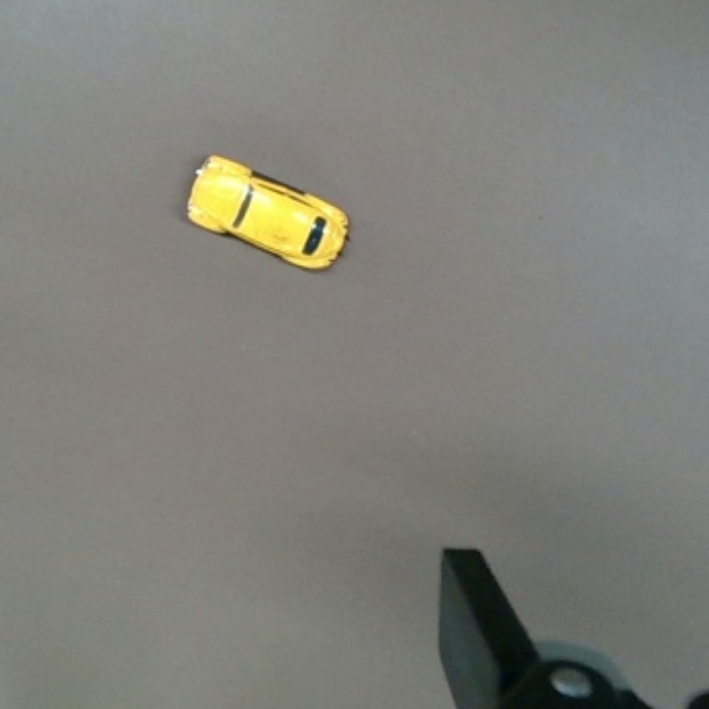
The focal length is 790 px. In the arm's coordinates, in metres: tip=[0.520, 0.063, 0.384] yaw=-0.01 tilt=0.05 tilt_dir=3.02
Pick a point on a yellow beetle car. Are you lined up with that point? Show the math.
Yellow beetle car: at (235, 201)
Where the gripper would land: (274, 302)
Offset right in the image ≈ -0.023 m
Offset up in the image ≈ 0.070 m
Image right, in the arm's axes = (cos(yaw), sin(yaw)) = (cos(-0.01), sin(-0.01)) = (1.000, -0.010)
Image up, in the arm's axes = (-sin(yaw), cos(yaw)) = (0.010, 1.000)
Move = offset right × image right + offset up × image up = -0.023 × (1.000, -0.010) + 0.070 × (0.010, 1.000) = (-0.022, 0.070) m
Target = tip + move = (0.520, 0.063) + (-0.022, 0.070) = (0.498, 0.133) m
Distance to move = √((-0.022)² + 0.070²) = 0.073 m
Lined up (within 0.02 m)? 0.073 ≥ 0.02, so no
